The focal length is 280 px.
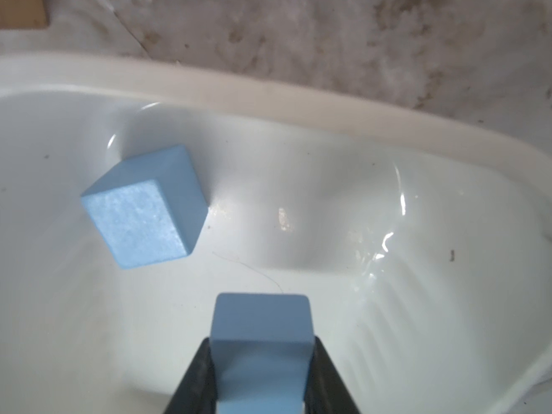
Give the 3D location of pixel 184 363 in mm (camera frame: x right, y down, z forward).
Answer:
(-57, 90, 178)

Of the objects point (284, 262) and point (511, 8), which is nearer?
point (511, 8)

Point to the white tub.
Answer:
(256,85)

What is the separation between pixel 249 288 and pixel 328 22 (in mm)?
117

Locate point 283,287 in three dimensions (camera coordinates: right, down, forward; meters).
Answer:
(0.003, 0.039, 0.150)

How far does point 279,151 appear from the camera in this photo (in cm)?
11.6

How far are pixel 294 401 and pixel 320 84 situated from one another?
10.2 cm

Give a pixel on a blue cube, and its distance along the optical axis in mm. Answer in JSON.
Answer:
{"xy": [144, 206], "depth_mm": 90}

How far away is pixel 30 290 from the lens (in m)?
0.092

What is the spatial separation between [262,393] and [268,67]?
10.2 cm

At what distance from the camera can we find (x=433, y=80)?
10.8 cm

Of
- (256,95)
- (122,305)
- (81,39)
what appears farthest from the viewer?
(122,305)

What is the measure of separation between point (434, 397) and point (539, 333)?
0.052 metres

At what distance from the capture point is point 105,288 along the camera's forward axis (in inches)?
5.50

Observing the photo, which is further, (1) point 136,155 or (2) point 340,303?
(2) point 340,303

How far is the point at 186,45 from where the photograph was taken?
96 millimetres

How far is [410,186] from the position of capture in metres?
0.125

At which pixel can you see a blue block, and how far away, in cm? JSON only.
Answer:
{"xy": [260, 373], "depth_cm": 8.5}

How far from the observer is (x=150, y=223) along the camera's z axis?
93 mm

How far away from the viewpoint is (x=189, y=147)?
0.113 m
